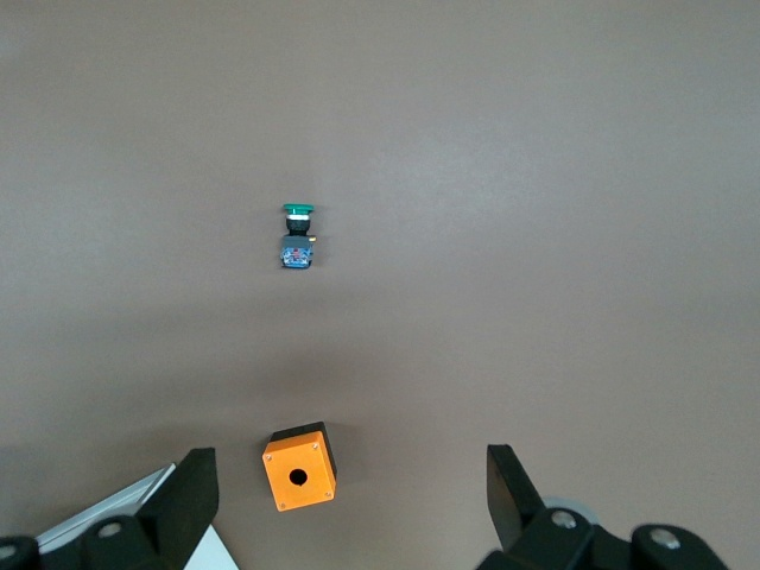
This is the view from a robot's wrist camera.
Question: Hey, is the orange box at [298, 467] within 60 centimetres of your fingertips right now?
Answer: yes

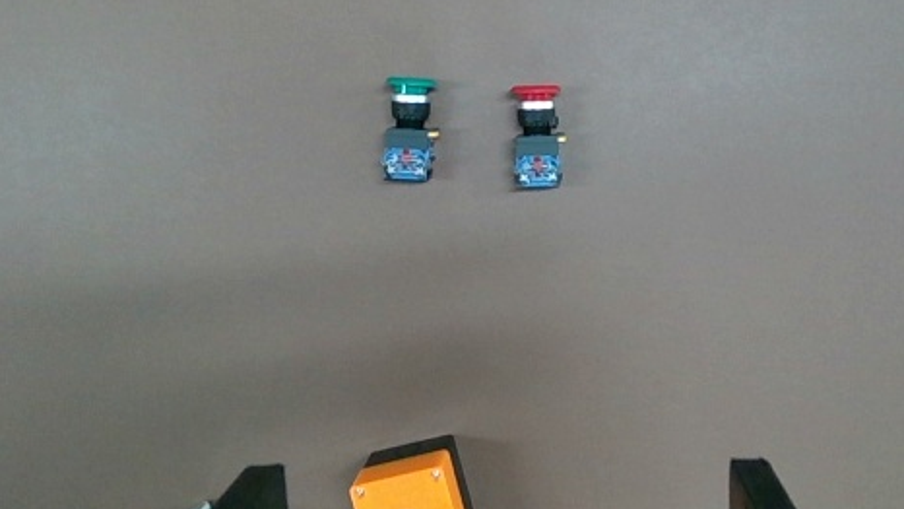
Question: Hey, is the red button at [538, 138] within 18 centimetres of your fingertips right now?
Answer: no

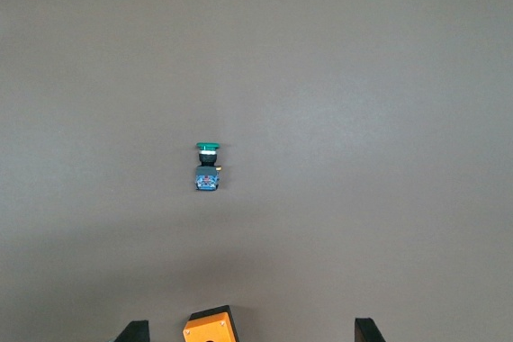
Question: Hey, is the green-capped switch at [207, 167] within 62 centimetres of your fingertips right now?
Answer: yes

